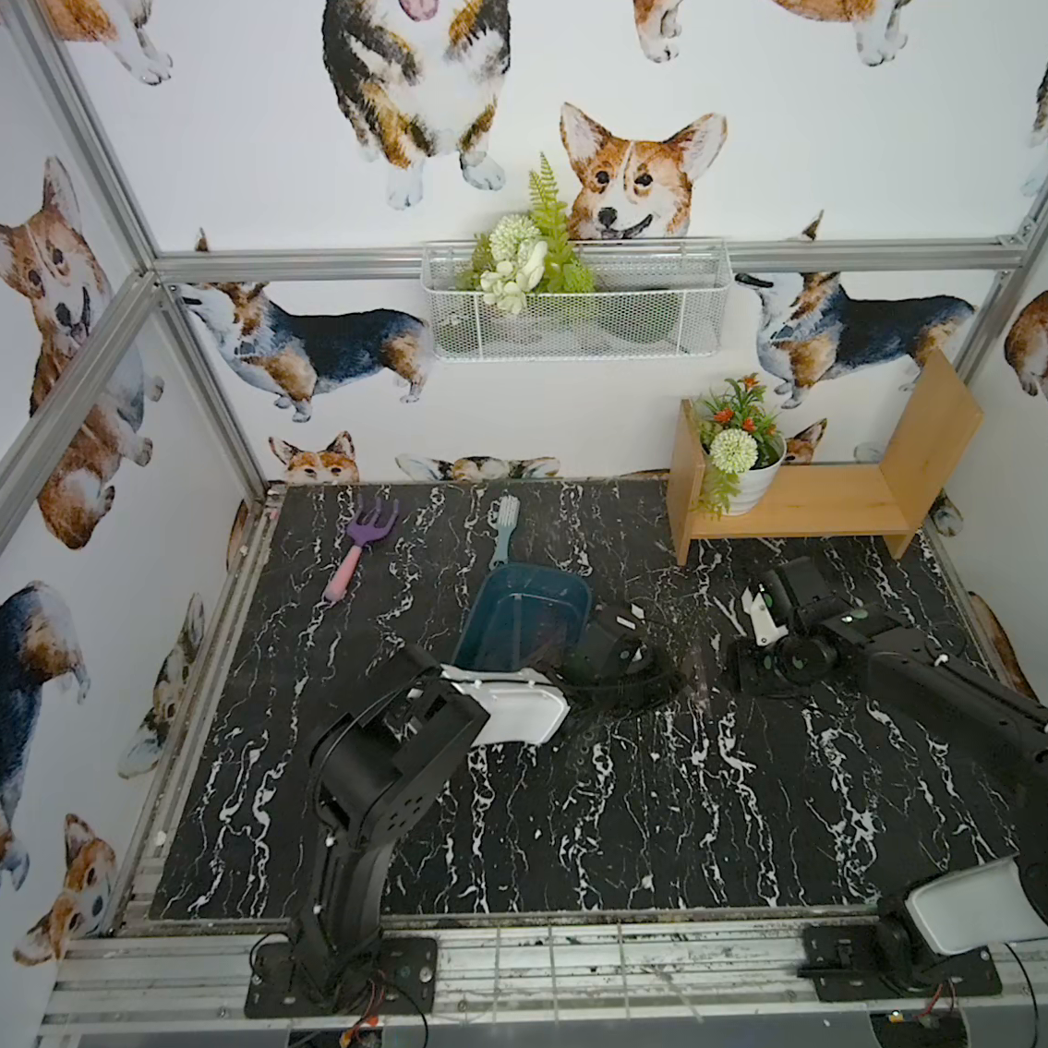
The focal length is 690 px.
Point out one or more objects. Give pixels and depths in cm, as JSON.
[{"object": "purple pink toy fork", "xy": [361, 531], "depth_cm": 117.1}, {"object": "potted flower white pot", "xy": [742, 445], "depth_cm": 95.8}, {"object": "wooden corner shelf", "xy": [890, 499], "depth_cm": 111.6}]
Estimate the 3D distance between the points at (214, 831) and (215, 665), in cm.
26.5
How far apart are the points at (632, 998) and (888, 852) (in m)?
0.356
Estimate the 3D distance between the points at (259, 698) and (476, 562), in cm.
37.6
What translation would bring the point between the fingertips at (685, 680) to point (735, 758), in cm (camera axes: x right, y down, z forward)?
6.3, 9.9, -1.6
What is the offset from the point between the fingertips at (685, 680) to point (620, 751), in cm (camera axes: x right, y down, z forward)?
-8.9, 9.3, -0.4
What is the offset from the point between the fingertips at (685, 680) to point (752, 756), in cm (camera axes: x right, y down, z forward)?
8.7, 9.8, -1.1
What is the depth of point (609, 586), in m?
1.099
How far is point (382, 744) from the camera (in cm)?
52.7
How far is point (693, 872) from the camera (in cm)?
82.3
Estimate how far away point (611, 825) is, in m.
0.861
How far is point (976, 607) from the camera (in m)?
1.123
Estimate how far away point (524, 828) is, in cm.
85.5
